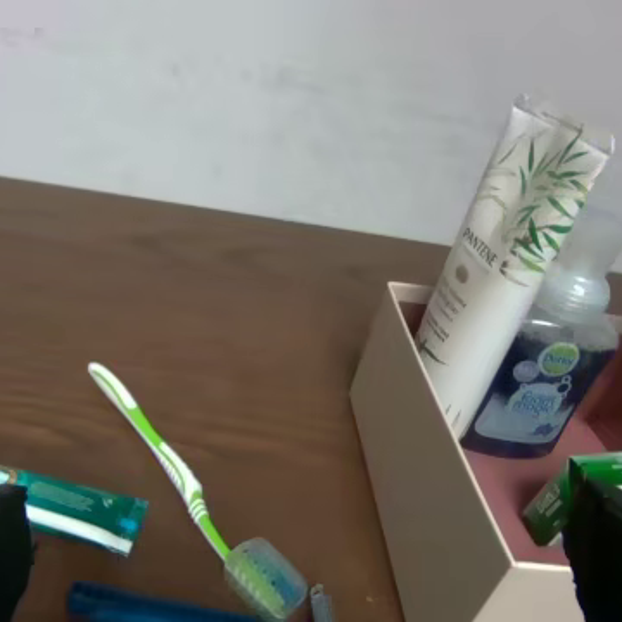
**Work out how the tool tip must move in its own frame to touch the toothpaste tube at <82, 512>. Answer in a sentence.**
Move 3.7 inches to the left, 4.9 inches down and 4.8 inches forward.

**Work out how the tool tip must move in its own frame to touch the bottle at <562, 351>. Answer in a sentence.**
The TCP reaches the bottle at <562, 351> after a tool-frame translation of 6.2 inches to the right, 3.5 inches down and 8.2 inches forward.

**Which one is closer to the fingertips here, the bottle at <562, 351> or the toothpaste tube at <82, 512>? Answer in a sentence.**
The toothpaste tube — that one's closer.

